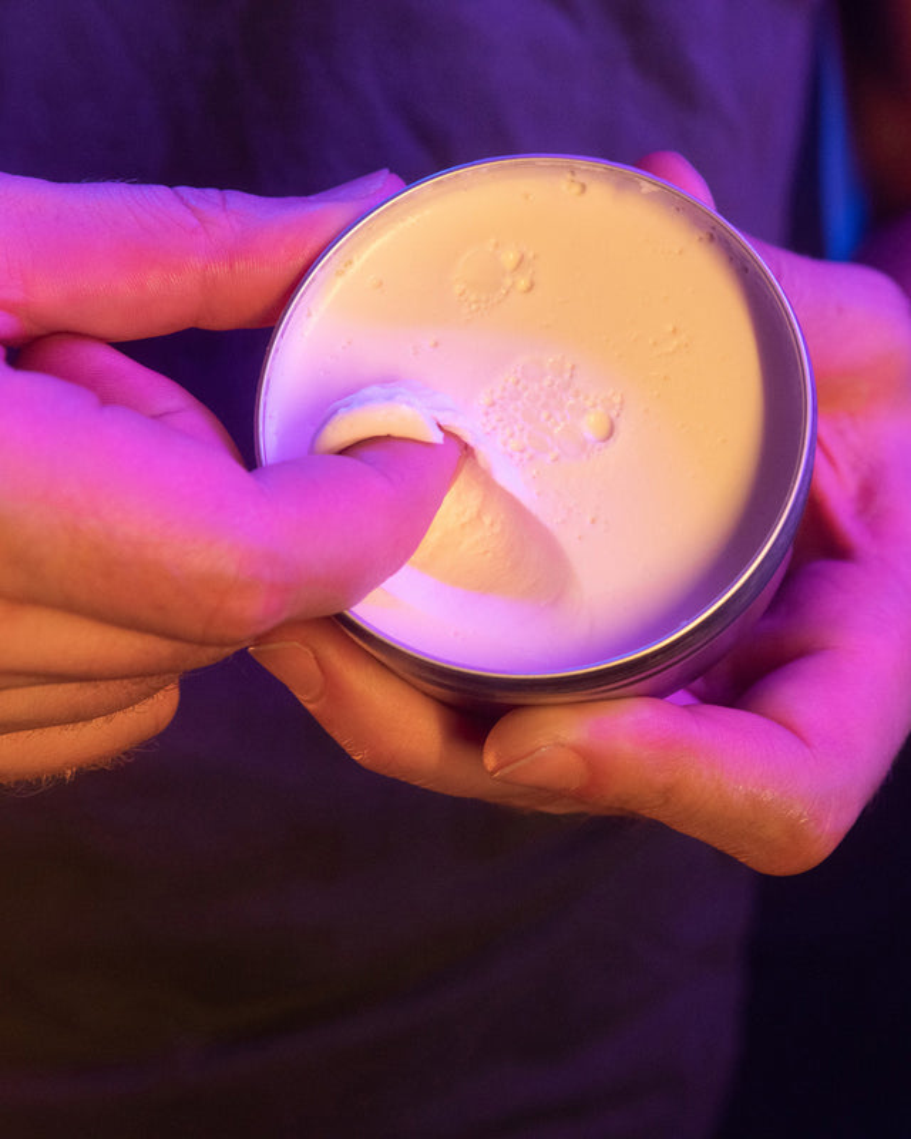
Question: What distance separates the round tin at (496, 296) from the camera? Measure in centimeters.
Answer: 21.2 centimeters from the camera.

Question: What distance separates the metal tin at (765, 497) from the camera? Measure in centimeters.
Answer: 19.7 centimeters from the camera.

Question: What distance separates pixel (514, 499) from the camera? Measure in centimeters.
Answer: 20.1 centimeters from the camera.

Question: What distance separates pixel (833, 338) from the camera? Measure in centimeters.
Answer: 26.7 centimeters from the camera.

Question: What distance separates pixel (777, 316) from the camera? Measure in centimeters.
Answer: 19.9 centimeters from the camera.

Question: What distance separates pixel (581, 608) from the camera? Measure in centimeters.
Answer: 19.7 centimeters from the camera.

